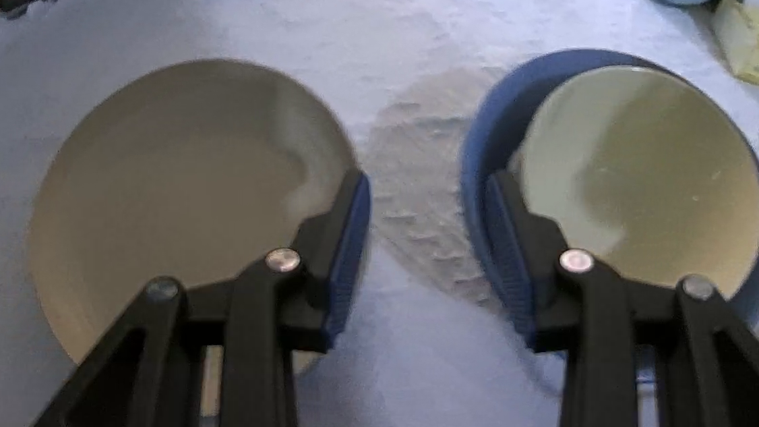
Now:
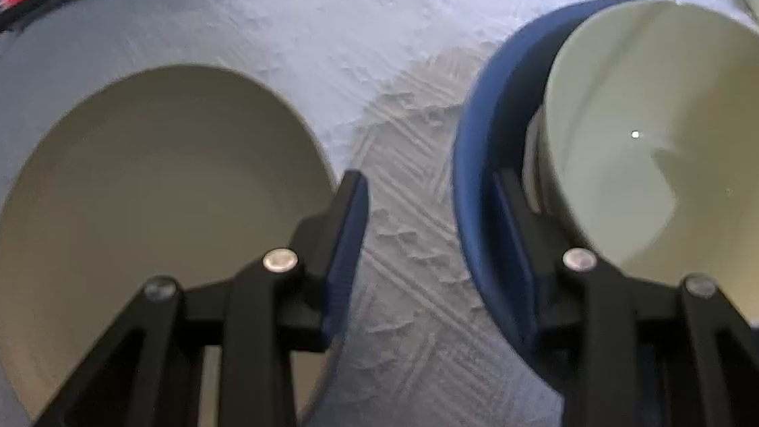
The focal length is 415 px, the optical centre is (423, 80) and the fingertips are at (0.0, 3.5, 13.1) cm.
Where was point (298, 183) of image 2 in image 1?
[325, 170]
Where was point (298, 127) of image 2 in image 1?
[327, 122]
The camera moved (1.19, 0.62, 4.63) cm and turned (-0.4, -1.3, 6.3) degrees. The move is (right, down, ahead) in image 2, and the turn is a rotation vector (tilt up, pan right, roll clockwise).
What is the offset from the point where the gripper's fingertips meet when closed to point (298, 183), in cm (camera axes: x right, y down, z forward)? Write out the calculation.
Match in image 1: (325, 170)
Lens distortion: too large to triangulate
Depth by eye ≈ 15.8 cm
Right of the camera ≈ -5.0 cm
Down from the camera ≈ 4.1 cm
Offset = (right, down, depth) - fingertips = (-5.0, 4.1, 15.8) - (0.0, 3.5, 13.1) = (-5.0, 0.6, 2.7) cm
Would the fingertips close on that exact spot? no
